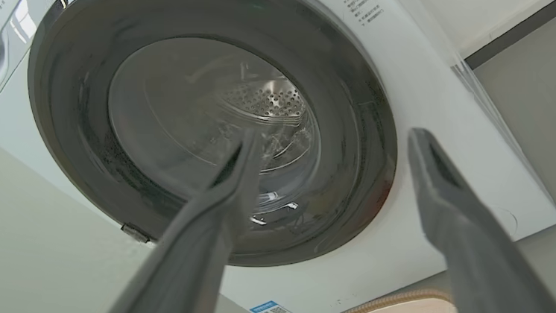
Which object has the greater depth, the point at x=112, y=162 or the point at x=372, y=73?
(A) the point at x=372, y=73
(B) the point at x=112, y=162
(B)
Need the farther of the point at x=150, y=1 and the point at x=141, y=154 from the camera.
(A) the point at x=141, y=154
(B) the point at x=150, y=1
(A)
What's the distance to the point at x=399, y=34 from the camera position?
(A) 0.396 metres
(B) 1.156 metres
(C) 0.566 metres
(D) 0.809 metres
(A)
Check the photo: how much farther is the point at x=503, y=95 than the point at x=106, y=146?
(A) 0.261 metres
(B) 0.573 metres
(A)
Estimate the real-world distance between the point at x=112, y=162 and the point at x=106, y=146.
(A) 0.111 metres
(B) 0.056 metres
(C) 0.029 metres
(C)
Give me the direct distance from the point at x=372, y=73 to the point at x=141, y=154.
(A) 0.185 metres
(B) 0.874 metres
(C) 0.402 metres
(C)
